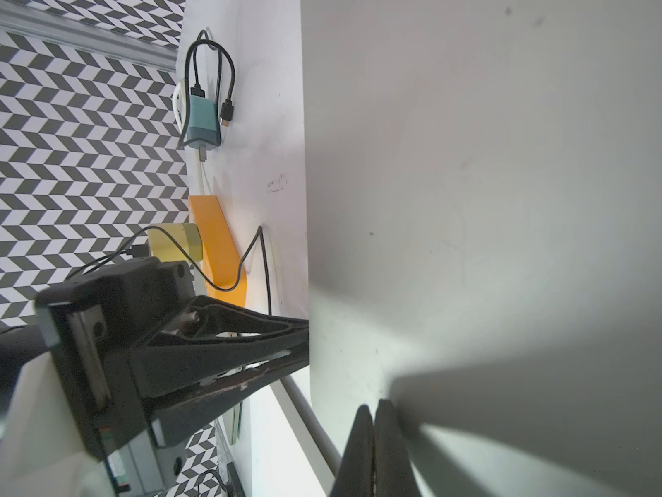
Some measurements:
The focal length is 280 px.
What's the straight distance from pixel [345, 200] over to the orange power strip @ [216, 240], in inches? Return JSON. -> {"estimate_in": 9.3}
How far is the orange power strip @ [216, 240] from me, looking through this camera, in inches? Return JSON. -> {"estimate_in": 11.9}
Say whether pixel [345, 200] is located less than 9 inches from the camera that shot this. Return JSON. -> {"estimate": true}
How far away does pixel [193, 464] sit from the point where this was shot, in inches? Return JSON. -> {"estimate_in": 27.9}
